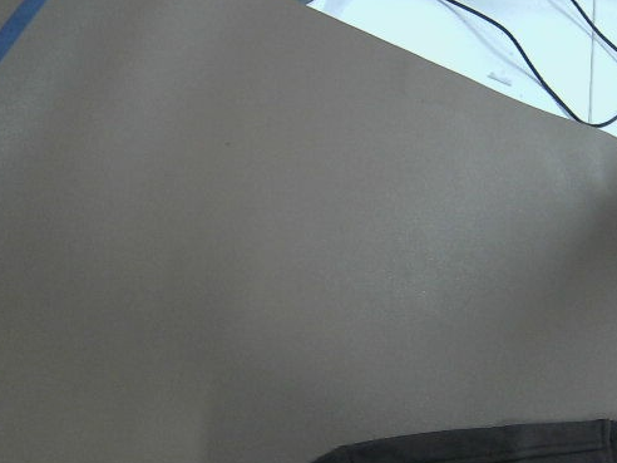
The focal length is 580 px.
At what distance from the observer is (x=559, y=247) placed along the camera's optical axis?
332 mm

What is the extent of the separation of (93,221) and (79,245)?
0.013 meters

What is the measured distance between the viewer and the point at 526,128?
0.364 meters

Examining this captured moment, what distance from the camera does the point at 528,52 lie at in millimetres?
565

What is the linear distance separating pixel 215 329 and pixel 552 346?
17.3 centimetres

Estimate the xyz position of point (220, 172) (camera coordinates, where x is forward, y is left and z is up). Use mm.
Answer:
(288, 44, 29)

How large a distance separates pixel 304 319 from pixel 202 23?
0.176 metres

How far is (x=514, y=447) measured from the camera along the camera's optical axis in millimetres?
272

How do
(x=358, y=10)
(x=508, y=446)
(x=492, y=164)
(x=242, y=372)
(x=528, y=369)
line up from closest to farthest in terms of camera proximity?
(x=242, y=372) < (x=508, y=446) < (x=528, y=369) < (x=492, y=164) < (x=358, y=10)

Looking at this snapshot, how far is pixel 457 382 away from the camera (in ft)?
0.912

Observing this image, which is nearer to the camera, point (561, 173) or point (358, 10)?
point (561, 173)

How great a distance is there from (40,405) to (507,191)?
263 mm

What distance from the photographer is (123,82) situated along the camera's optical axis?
0.960 feet

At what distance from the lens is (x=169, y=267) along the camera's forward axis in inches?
10.19

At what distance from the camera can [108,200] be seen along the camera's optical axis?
0.865 ft

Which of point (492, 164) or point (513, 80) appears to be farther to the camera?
point (513, 80)

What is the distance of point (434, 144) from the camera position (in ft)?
1.106

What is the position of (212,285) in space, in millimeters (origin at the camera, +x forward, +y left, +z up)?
(262, 43, -24)

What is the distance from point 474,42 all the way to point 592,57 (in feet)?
0.441

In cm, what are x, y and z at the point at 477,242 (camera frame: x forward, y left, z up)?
(31.6, -9.0, -0.6)

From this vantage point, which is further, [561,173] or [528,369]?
[561,173]

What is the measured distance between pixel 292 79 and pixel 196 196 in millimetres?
95

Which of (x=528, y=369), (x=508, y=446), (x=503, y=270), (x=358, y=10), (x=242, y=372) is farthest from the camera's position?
(x=358, y=10)
